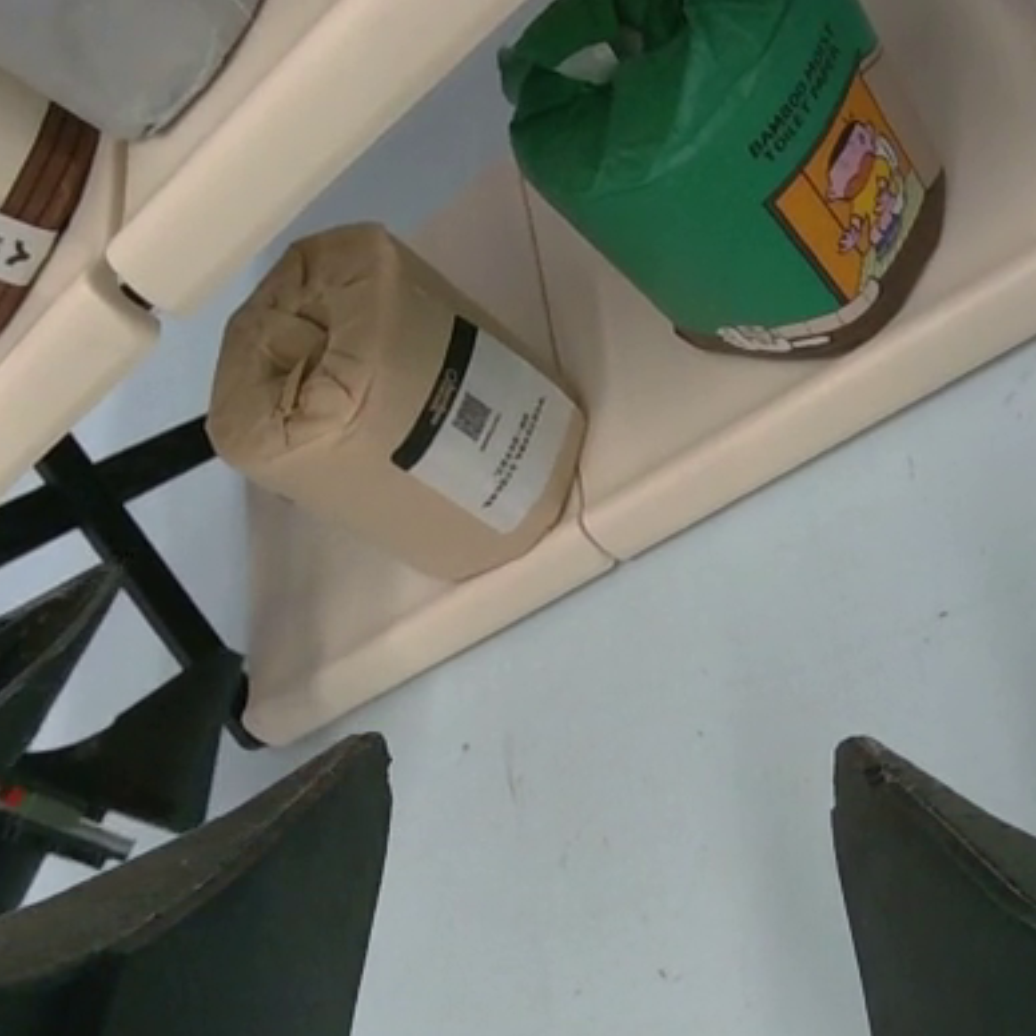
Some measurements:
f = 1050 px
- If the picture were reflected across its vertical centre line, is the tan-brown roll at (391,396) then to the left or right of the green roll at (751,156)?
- right
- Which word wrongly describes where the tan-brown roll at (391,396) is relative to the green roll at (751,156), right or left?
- right
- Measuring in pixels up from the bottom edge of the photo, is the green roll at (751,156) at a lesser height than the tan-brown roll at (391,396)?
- no
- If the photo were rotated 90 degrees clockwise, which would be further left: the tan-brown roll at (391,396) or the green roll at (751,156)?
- the tan-brown roll
